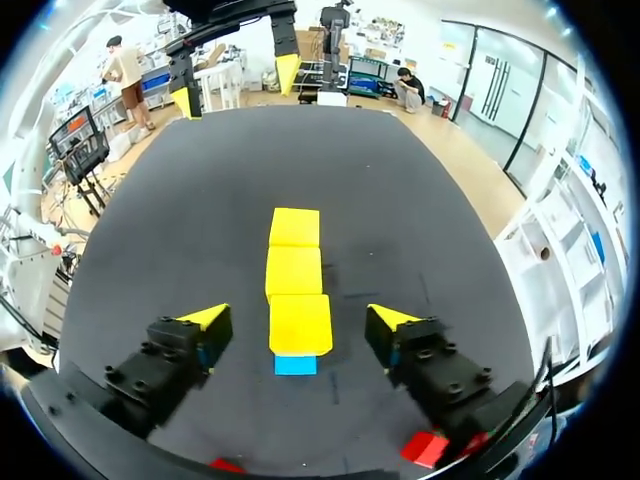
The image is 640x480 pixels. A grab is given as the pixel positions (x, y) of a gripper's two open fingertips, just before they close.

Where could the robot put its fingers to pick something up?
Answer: [[256, 290], [332, 287]]

